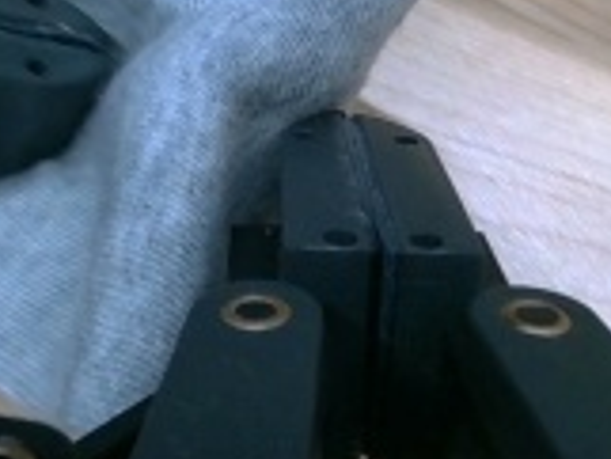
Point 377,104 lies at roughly 14cm from the camera.
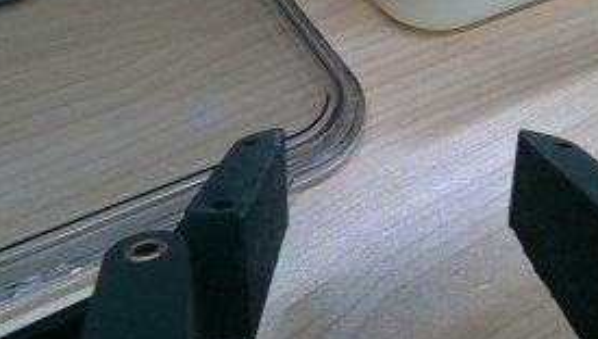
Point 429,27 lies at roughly 17cm from the camera.
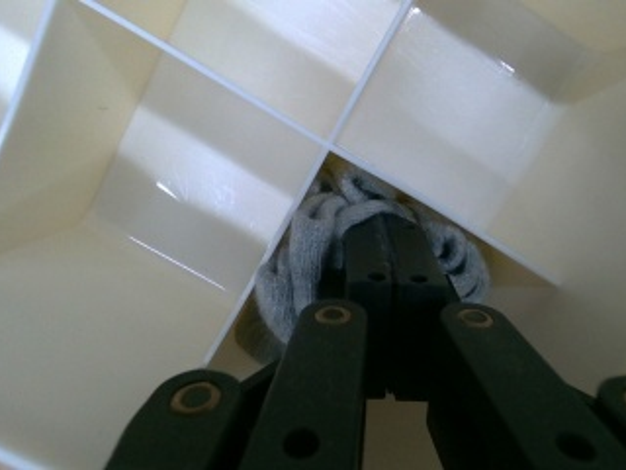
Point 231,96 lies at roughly 13cm from the camera.
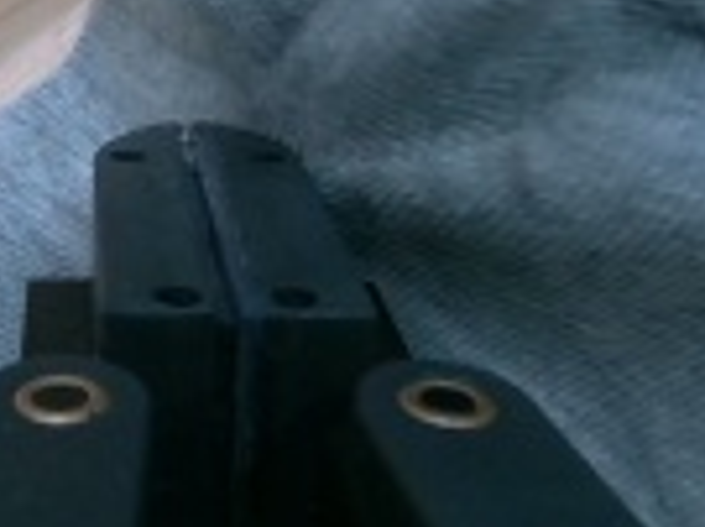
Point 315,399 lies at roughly 7cm from the camera.
